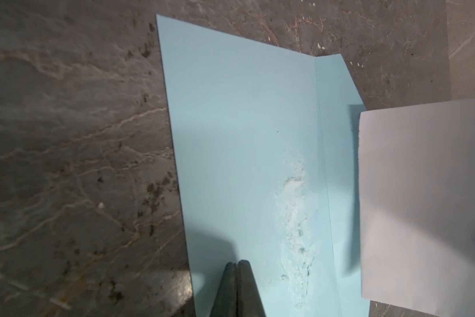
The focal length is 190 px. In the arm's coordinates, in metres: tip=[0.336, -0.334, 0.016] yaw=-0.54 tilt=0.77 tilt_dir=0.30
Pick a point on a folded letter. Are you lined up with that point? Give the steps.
Folded letter: at (429, 195)
Spot straight below the gripper: (232, 273)
Error right in the picture ~ 0.119 m
Error up in the picture ~ 0.034 m
Picture right, in the arm's axes = (cos(yaw), sin(yaw)) = (cos(-0.54), sin(-0.54)) = (0.858, -0.514)
Picture up, in the arm's axes = (-sin(yaw), cos(yaw)) = (0.514, 0.858)
Move = error right * picture right + error up * picture up = 0.119 * (0.858, -0.514) + 0.034 * (0.514, 0.858) = (0.120, -0.032) m
New position = tip + move = (0.336, -0.334) + (0.120, -0.032) = (0.456, -0.366) m
Length of the move = sqrt(0.120**2 + (-0.032)**2) = 0.124 m
Lined up (within 0.02 m)? 0.124 >= 0.02, so no
